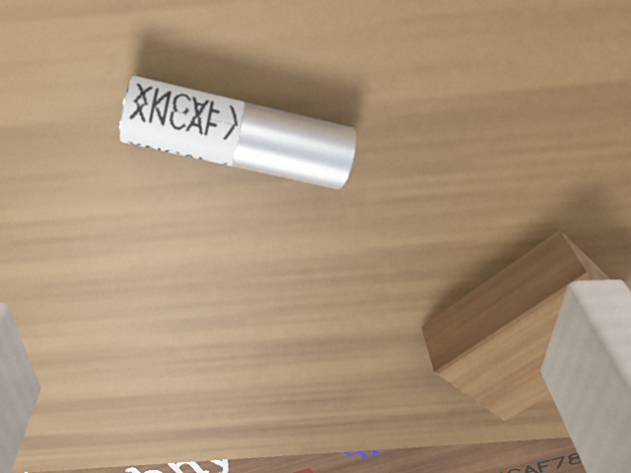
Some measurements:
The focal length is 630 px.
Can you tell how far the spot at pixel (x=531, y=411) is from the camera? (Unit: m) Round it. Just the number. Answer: 0.21
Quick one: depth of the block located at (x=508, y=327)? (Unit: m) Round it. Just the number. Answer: 0.16
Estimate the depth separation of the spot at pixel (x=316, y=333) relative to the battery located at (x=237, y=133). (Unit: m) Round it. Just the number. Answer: 0.06
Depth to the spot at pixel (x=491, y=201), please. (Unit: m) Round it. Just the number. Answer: 0.16
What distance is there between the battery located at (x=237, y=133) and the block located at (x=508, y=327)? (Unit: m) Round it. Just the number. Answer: 0.09
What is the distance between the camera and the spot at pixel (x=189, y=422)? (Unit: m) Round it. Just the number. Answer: 0.21
